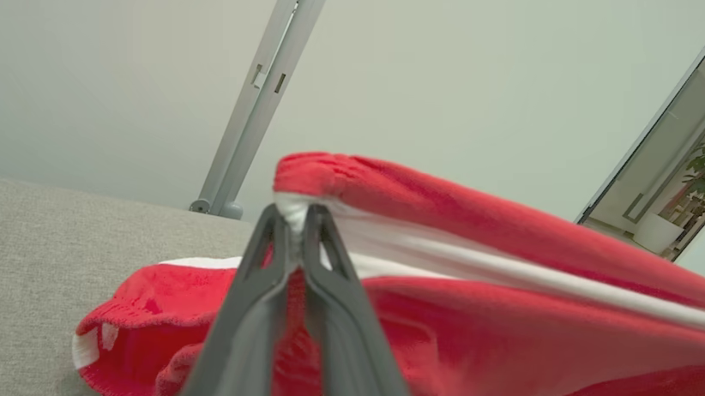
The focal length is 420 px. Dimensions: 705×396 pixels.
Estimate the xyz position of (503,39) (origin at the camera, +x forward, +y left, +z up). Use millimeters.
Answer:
(870, -291, 312)

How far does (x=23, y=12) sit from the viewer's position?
0.466m

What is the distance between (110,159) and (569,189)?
3.734 ft

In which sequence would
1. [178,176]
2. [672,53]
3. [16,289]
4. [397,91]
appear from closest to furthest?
1. [16,289]
2. [178,176]
3. [397,91]
4. [672,53]

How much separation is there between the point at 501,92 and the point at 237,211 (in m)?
0.604

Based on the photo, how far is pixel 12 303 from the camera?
0.216 metres

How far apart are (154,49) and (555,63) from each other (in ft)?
2.691

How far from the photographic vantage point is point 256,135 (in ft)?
2.392

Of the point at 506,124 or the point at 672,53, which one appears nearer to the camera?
the point at 506,124

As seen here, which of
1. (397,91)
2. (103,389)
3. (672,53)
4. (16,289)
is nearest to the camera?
(103,389)

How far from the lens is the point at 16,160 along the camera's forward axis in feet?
1.786

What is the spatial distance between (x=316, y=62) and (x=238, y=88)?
0.142m

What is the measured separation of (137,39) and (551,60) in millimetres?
826

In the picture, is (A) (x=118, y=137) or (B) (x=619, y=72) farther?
(B) (x=619, y=72)

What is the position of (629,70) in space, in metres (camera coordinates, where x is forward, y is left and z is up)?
(1.089, -0.648, 0.302)

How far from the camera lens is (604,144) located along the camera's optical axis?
119.5 centimetres

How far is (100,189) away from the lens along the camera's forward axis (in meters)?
0.627

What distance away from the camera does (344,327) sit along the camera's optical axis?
7.1cm

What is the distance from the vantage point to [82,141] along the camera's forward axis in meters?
0.580

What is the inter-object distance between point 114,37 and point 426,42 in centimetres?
53.6

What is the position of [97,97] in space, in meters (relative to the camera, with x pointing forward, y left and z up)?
(0.560, 0.374, 0.150)

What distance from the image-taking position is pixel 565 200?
4.070 ft

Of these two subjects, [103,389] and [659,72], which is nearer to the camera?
[103,389]
